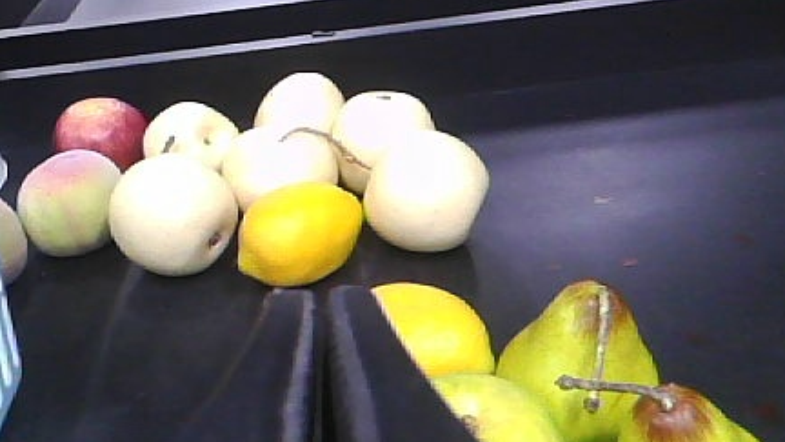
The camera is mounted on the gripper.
Query: The lemon at column 300, row 231 is how far from the apple at column 169, row 206? No need to be exact.
Result: around 4 inches
Query: i wonder if the apple at column 169, row 206 is wider than 2 inches
(Y/N)
Result: Y
